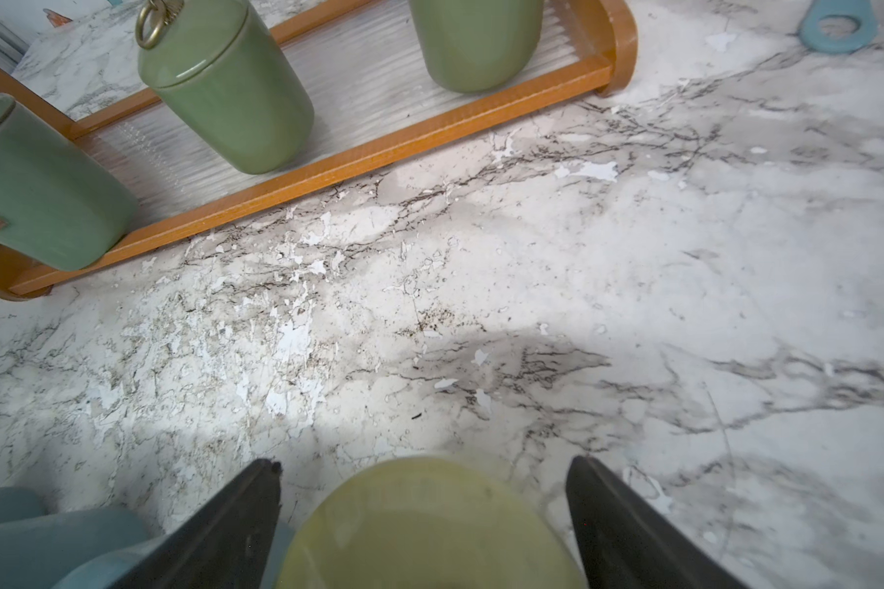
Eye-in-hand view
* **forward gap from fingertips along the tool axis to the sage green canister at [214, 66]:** 14 centimeters
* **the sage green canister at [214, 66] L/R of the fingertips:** left
